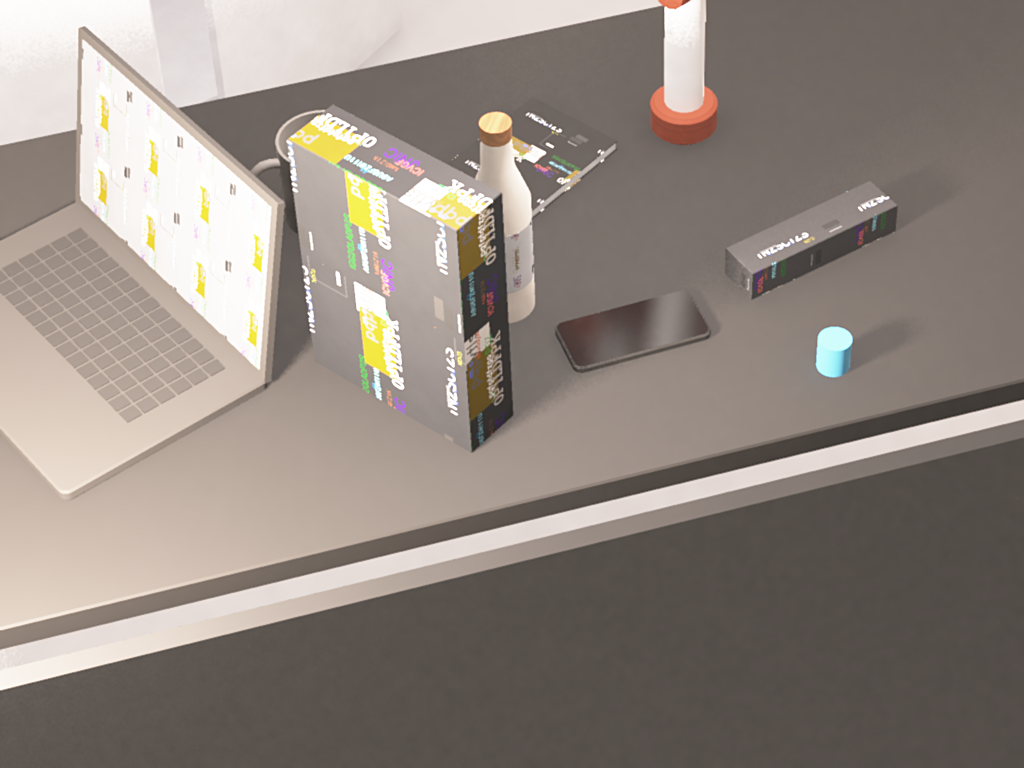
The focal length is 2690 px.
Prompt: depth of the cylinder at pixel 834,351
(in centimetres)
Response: About 254 cm.

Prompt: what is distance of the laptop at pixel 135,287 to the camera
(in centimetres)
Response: The camera is 267 cm from the laptop at pixel 135,287.

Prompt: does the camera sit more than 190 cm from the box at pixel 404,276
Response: yes

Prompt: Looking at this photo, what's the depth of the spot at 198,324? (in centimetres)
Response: About 263 cm.

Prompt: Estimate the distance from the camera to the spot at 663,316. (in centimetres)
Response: It's 262 cm away.

